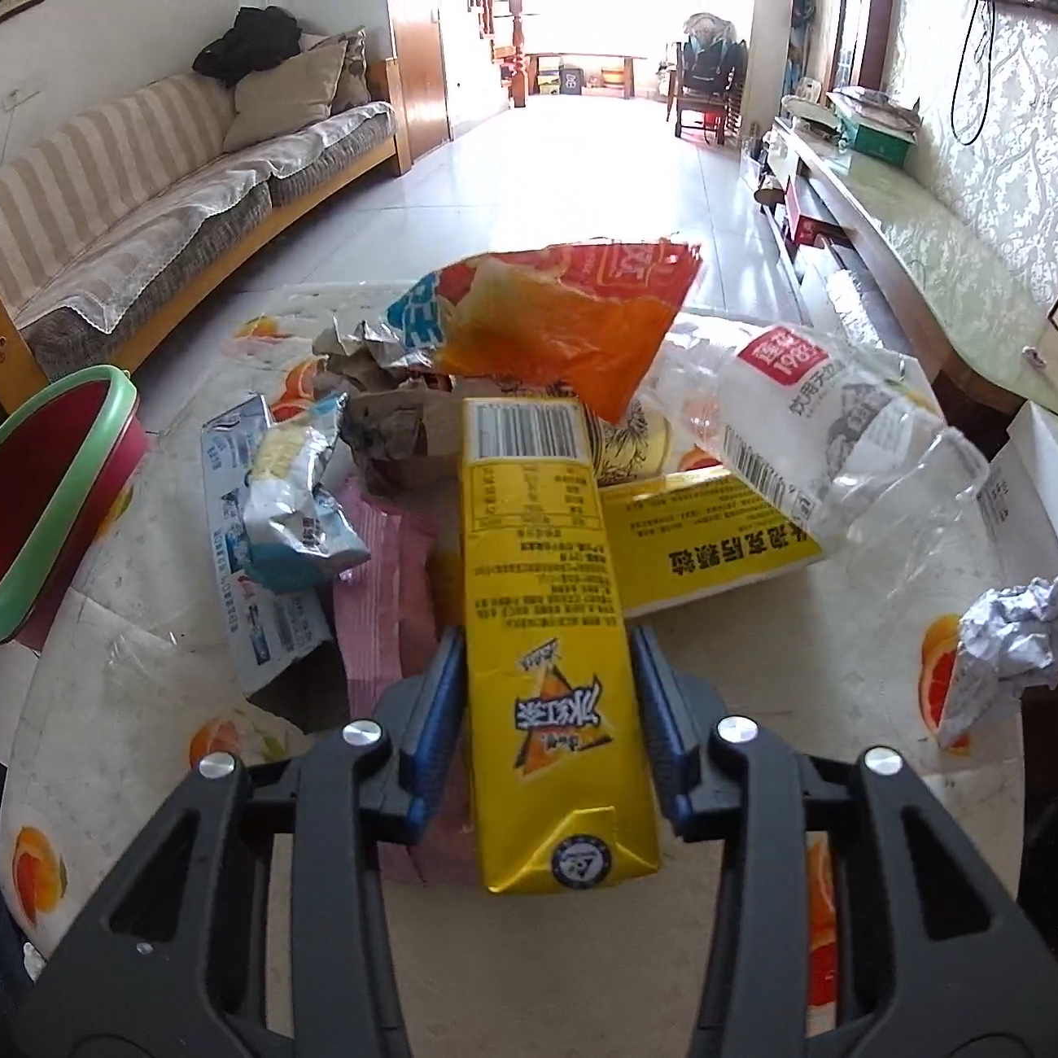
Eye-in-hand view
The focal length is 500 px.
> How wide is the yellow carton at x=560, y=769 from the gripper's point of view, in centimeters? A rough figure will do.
3 centimeters.
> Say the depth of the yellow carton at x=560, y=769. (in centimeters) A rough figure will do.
9 centimeters.
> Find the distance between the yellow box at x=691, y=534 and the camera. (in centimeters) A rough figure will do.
17 centimeters.
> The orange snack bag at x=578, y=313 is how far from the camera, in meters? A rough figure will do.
0.16 meters.
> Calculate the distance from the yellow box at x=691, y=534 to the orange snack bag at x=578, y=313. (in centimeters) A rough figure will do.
8 centimeters.
